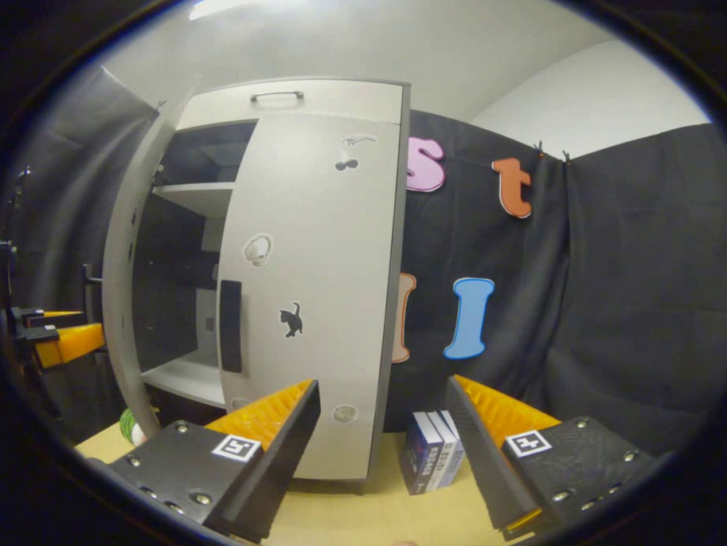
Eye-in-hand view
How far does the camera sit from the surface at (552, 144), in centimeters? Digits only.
86

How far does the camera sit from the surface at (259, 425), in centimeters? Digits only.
9

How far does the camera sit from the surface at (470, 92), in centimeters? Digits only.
128

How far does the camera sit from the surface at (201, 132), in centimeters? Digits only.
39

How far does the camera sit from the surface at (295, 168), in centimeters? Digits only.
38

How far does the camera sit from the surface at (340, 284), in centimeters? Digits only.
38

